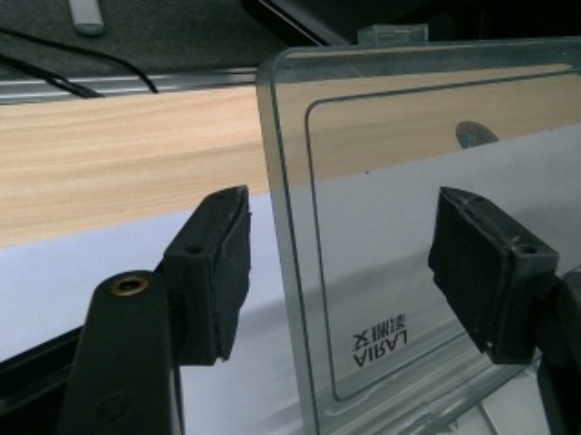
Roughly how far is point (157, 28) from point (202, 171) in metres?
1.11

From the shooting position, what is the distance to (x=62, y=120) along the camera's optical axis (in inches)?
9.24

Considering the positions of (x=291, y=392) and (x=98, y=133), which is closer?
(x=291, y=392)

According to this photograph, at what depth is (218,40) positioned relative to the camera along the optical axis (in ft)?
4.01

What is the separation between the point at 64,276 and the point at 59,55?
3.509 ft

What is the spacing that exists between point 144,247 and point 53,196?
63 millimetres

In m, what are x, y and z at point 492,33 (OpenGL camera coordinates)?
(0.664, 0.606, -1.243)

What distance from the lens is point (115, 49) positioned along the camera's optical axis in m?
1.09

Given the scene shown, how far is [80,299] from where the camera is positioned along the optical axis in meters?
0.17

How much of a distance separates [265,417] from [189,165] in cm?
14.8

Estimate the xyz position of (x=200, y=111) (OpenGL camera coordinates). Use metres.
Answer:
(-0.059, 0.071, -0.266)

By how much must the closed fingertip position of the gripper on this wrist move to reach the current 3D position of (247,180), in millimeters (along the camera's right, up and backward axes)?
(-44, 25, -140)

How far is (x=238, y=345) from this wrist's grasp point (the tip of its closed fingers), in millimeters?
98

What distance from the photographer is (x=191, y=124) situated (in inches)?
10.20

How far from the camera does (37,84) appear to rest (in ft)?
3.17

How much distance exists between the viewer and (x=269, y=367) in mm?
179

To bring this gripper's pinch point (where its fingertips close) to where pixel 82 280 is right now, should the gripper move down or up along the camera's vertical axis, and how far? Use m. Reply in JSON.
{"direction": "down", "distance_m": 0.025}

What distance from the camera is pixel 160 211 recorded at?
0.22m

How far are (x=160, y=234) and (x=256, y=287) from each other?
5.3 centimetres

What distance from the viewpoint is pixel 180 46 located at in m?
1.17

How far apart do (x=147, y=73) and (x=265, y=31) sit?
0.44m

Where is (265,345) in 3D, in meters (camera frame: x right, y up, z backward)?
(-0.011, -0.059, -0.183)

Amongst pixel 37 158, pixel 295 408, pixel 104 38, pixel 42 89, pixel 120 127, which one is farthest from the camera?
pixel 104 38

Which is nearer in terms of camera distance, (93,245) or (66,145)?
(93,245)

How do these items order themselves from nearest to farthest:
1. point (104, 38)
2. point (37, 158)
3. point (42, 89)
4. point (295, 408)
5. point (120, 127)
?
point (295, 408)
point (37, 158)
point (120, 127)
point (42, 89)
point (104, 38)
